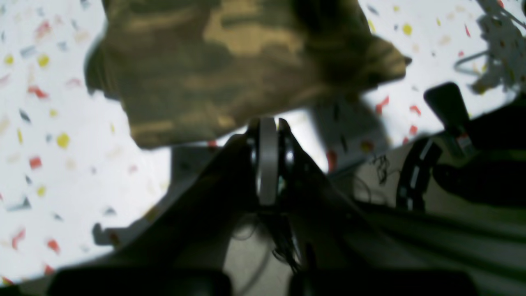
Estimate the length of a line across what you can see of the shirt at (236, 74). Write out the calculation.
Actual size ≈ 25.7 cm
Opposite edges: (104, 74), (404, 74)
Apparent size = 404 − 104 = 300 px
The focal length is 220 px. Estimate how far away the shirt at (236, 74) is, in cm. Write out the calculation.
Depth = focal length × actual size ÷ apparent size = 220 × 25.7 ÷ 300 = 18.8 cm
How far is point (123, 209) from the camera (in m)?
0.17
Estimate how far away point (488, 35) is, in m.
0.22
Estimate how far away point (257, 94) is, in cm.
19.1
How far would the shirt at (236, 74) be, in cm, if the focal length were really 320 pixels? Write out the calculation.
Depth = focal length × actual size ÷ apparent size = 320 × 25.7 ÷ 300 = 27.4 cm
